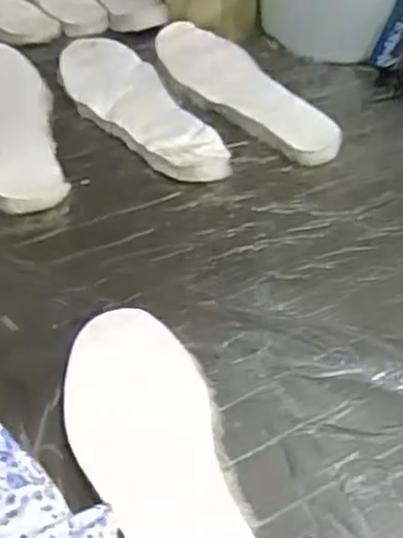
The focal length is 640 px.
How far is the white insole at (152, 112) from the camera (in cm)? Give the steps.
Endpoints: (64, 48), (227, 176)
Physical span ≈ 20.5 cm
Apparent span = √((227 - 64)² + (176 - 48)²) = 207 px
Distance = focal length × physical span / apparent span = 640 × 20.5 / 207 = 63.4 cm
